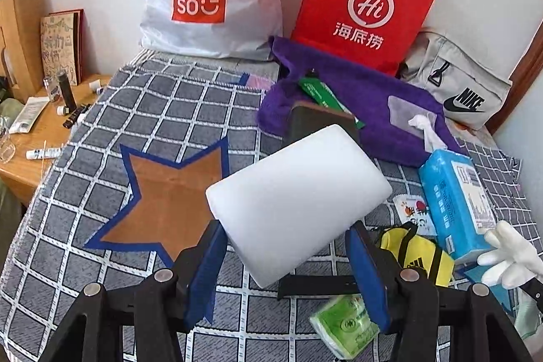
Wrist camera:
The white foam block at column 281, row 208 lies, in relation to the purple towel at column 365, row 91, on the left side of it in the image.
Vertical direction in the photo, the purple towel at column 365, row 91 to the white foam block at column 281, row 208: down.
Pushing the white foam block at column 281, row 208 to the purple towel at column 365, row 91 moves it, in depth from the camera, farther
